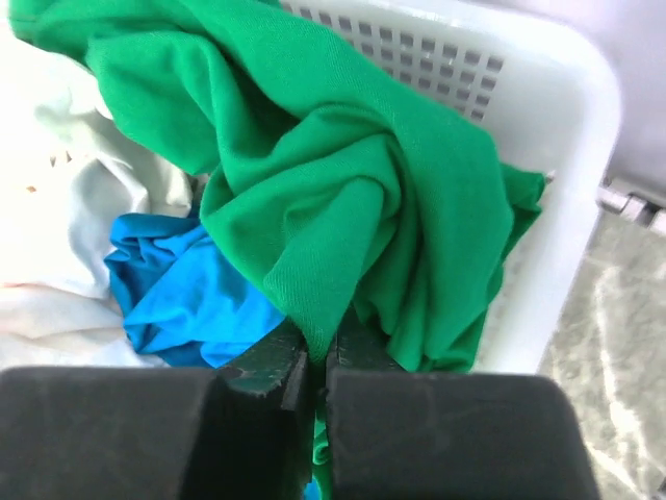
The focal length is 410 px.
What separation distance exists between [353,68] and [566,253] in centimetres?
10.9

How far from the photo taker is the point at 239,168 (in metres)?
0.142

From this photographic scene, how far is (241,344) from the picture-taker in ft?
0.710

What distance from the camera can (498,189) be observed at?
0.472ft

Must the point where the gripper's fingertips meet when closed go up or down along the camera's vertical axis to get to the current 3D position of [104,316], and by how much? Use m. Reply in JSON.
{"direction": "down", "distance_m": 0.023}

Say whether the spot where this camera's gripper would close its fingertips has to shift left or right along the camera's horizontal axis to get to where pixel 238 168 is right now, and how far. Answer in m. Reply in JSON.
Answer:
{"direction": "left", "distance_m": 0.030}

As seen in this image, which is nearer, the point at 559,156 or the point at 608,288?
the point at 559,156

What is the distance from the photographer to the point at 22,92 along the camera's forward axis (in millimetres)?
203

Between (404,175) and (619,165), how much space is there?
202mm

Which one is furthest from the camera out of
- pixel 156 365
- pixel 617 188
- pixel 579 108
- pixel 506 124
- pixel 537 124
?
pixel 617 188

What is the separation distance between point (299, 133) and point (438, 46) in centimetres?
9.7

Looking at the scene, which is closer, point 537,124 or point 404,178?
point 404,178

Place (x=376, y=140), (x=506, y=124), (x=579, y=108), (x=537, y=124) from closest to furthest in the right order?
(x=376, y=140)
(x=579, y=108)
(x=537, y=124)
(x=506, y=124)

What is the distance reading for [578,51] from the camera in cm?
16.2

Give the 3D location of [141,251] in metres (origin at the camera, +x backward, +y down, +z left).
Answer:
(-0.247, 0.002, 0.122)

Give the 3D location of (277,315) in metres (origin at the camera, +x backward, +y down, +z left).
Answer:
(-0.201, 0.033, 0.031)

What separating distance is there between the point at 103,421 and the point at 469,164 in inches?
5.11

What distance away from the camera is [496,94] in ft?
0.663

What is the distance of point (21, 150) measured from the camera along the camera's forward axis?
0.224m

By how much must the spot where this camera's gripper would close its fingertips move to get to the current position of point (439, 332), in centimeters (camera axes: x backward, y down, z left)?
(-0.2, 1.3, -4.2)

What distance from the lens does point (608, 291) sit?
0.251m

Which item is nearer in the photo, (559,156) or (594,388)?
(559,156)

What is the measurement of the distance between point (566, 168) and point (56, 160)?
0.868ft

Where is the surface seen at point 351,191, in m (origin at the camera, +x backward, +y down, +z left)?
(-0.125, -0.017, -0.003)

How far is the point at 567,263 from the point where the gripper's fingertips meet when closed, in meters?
0.096

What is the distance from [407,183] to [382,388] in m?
0.109

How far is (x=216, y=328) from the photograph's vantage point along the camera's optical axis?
8.26 inches
